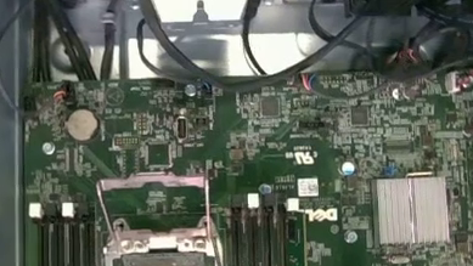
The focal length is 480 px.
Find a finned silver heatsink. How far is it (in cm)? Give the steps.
Position in the image: (411, 205)
Edge pixels: (375, 214), (448, 208)
Size in pixels = √((448 − 375)² + (214 − 208)²) = 73 px
Physical size ≈ 4.6 cm
Depth = focal length × physical size / size in pixels = 480 × 4.6 / 73 = 30.2 cm
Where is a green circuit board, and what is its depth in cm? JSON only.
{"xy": [298, 154], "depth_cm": 31.4}
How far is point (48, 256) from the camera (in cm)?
30.9
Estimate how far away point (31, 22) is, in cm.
33.5
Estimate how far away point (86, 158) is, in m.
0.316
